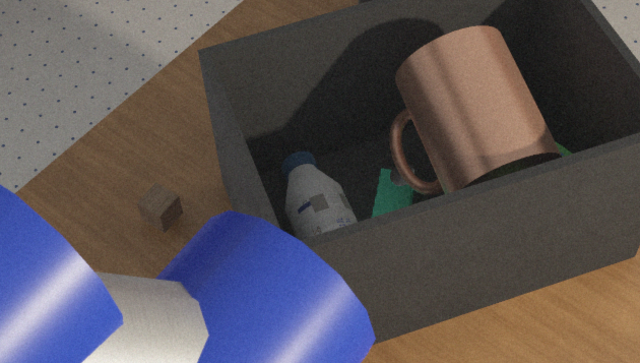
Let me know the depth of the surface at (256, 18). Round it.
Close to 101 cm.
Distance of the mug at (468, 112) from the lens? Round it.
The mug at (468, 112) sits about 72 cm away.
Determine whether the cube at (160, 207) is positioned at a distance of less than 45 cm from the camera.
no
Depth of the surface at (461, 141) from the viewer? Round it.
I'd say 72 cm.
